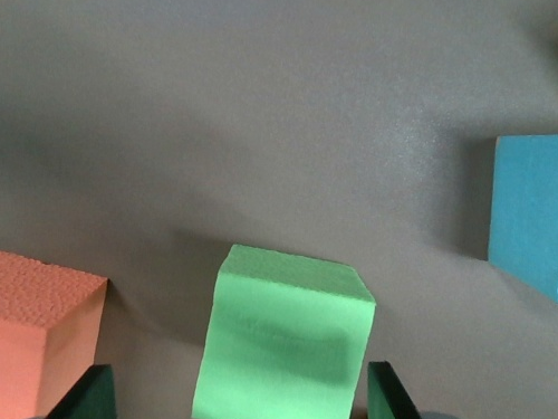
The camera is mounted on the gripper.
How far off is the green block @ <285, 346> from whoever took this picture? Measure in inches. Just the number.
6.1
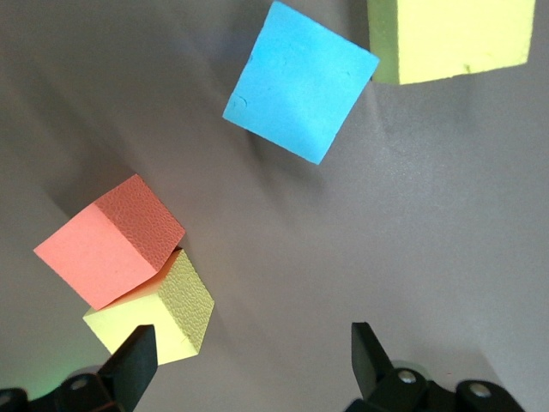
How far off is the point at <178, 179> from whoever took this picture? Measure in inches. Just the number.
9.9
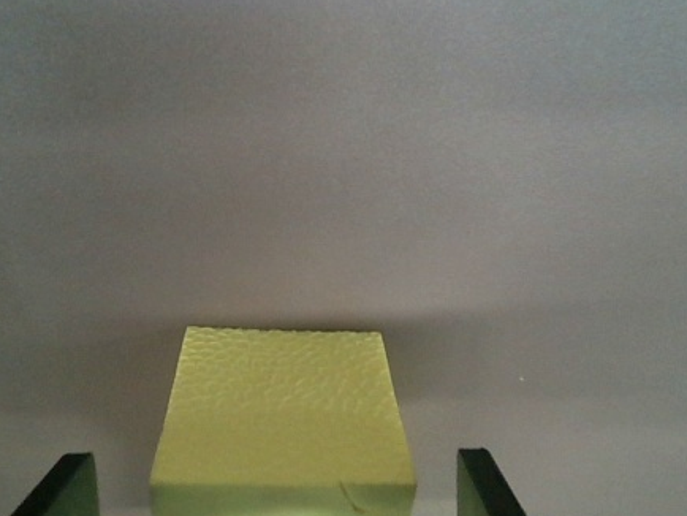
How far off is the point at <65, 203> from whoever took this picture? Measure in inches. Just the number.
6.3
